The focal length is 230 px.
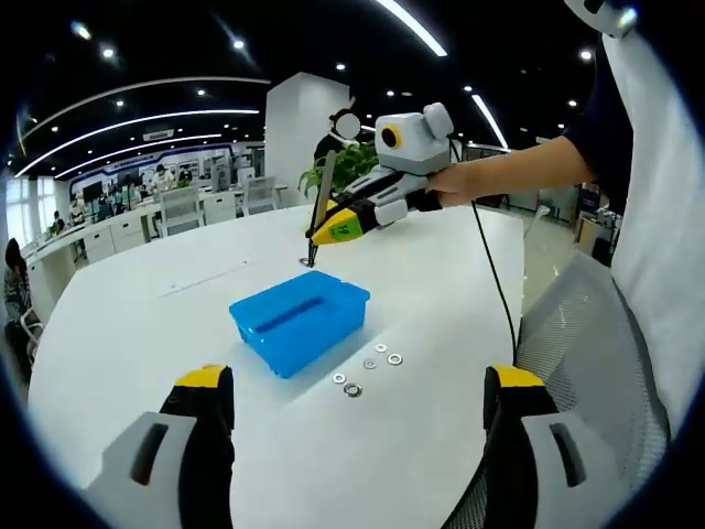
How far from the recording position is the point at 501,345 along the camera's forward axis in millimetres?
288

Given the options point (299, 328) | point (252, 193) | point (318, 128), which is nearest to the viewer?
point (299, 328)

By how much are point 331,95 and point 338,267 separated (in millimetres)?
3695

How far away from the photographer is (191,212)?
1.978m

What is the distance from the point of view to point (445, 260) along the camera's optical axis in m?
0.597

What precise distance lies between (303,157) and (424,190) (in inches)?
131.08

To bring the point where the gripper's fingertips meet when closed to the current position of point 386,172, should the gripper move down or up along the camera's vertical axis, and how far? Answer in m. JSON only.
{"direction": "up", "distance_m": 0.171}

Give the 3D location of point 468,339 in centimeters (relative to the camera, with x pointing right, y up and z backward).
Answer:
(16.8, -11.1, -30.8)

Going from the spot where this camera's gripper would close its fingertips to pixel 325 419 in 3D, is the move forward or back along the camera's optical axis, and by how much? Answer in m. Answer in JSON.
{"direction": "forward", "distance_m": 0.080}

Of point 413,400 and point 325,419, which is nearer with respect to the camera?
point 325,419

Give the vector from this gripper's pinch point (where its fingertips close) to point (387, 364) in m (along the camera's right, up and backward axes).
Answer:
(0.034, -0.064, -0.156)

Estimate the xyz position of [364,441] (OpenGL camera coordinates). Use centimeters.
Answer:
(0.7, -16.5, -17.3)

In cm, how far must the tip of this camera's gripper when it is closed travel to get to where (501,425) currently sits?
7.7

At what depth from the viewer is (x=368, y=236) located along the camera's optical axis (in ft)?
2.570

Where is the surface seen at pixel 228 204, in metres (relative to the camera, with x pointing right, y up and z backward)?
(-1.529, 0.733, -2.399)

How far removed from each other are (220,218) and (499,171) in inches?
110.78

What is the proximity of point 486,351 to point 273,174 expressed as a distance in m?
3.863

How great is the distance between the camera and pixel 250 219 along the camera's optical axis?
3.348ft

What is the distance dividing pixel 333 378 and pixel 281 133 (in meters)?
3.769

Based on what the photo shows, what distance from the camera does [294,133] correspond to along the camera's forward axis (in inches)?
114.93

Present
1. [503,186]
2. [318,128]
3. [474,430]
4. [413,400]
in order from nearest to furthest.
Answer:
1. [474,430]
2. [413,400]
3. [503,186]
4. [318,128]

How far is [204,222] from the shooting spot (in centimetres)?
221.4

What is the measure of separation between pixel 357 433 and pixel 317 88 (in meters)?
3.917

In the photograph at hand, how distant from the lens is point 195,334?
28.6 centimetres

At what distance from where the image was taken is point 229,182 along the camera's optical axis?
9.871 ft

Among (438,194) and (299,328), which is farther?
(299,328)

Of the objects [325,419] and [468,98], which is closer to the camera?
[325,419]
